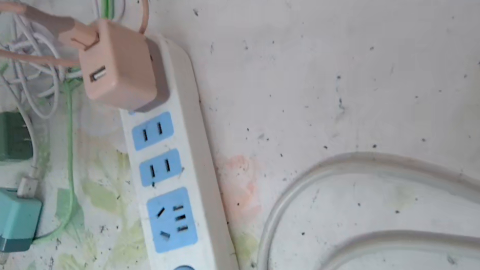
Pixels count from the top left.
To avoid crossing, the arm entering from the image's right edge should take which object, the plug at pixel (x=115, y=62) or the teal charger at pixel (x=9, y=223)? The plug.
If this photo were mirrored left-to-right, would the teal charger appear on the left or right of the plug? Right.
